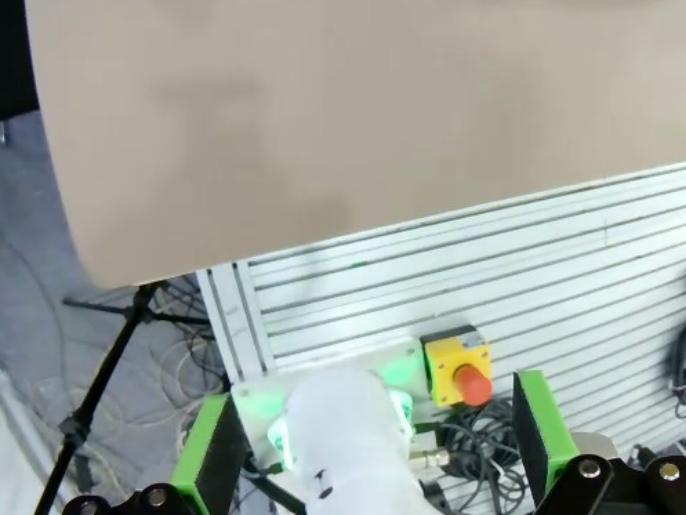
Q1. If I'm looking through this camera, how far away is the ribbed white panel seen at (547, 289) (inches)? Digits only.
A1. 25.2

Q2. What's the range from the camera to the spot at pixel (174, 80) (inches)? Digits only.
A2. 14.3

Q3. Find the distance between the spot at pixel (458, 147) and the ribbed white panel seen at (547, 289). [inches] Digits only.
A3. 12.5

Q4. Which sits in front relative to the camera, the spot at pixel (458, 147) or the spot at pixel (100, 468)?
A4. spot at pixel (458, 147)

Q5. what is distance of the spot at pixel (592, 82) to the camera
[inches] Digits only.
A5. 16.5

